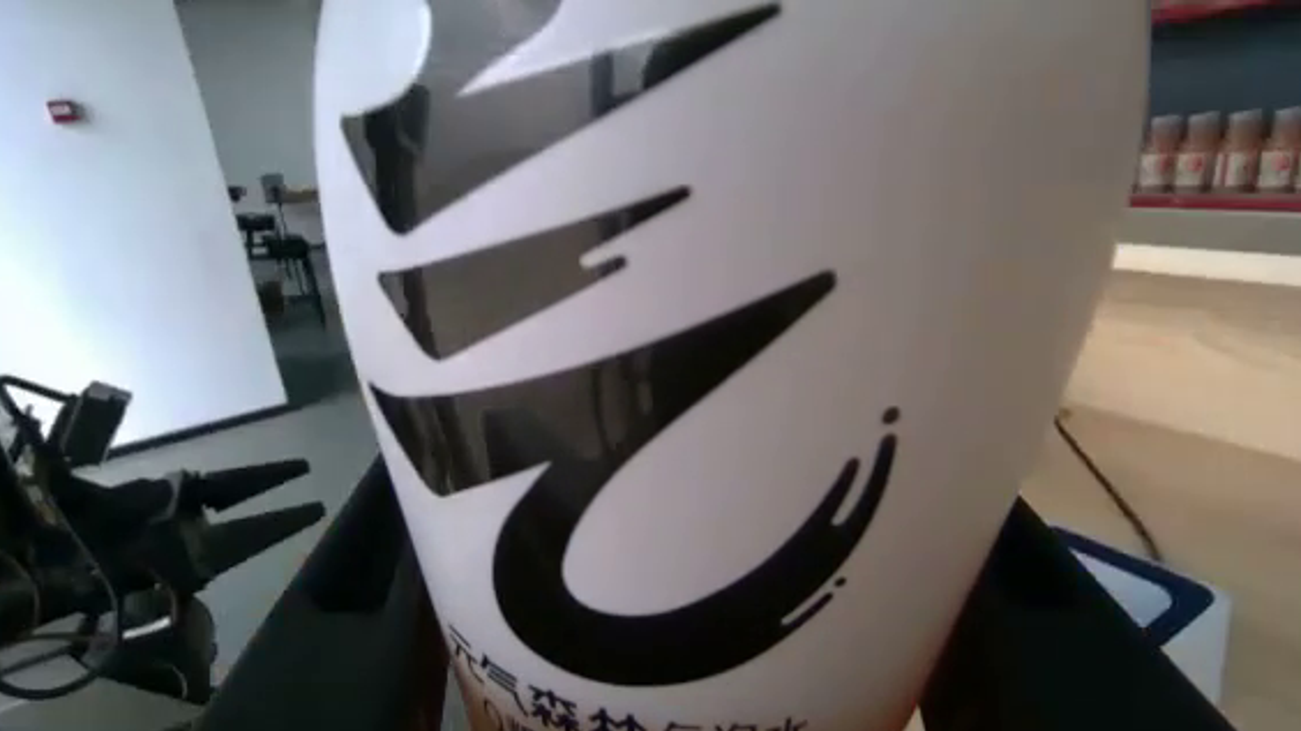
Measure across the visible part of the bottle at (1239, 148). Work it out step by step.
True size ≈ 19.7 cm
Opposite edges: (1232, 193), (1245, 111)
Size in pixels = √((1245 - 1232)² + (193 - 111)²) = 83 px
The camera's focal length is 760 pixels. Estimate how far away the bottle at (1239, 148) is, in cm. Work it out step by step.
Distance = focal length · true size / size in pixels = 760 · 19.7 / 83 = 180.4 cm
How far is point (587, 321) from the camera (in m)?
0.055
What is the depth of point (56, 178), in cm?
301.3
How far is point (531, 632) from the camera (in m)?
0.071
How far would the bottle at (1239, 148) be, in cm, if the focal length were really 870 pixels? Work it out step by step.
Distance = focal length · true size / size in pixels = 870 · 19.7 / 83 = 206.5 cm
